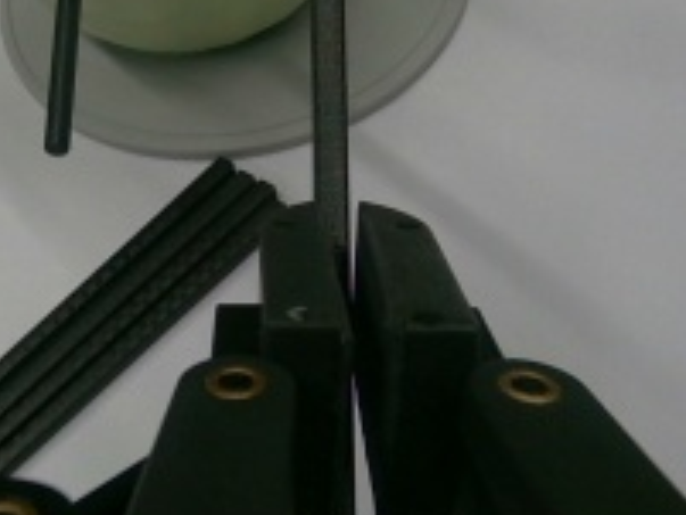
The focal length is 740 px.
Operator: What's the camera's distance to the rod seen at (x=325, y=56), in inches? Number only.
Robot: 4.7
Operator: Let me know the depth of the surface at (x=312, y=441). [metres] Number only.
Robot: 0.079
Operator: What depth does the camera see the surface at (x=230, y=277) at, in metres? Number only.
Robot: 0.197
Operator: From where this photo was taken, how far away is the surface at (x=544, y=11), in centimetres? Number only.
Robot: 23.5
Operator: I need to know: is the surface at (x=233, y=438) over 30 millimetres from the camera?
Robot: yep
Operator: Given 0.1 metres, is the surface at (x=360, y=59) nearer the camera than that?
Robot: nope
